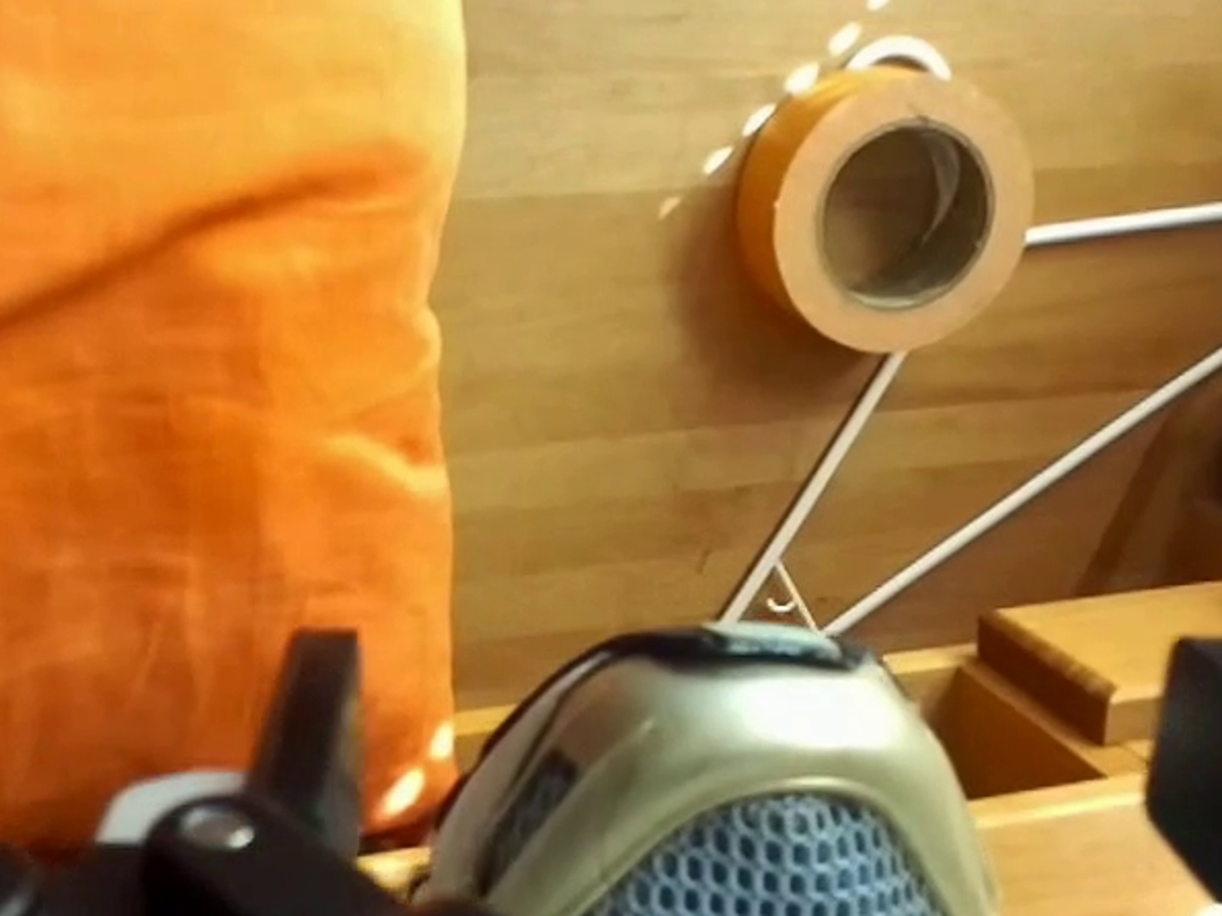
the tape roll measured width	127 mm
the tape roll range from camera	673 mm
